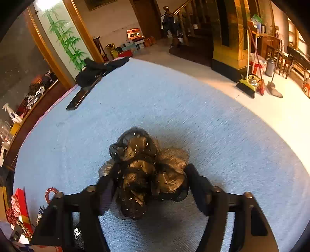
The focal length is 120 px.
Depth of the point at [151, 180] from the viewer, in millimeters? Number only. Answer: 98
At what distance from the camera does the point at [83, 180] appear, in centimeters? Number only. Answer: 16.0
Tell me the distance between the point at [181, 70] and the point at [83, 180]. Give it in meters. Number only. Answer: 2.003
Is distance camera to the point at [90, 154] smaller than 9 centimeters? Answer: no
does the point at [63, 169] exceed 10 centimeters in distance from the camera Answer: yes
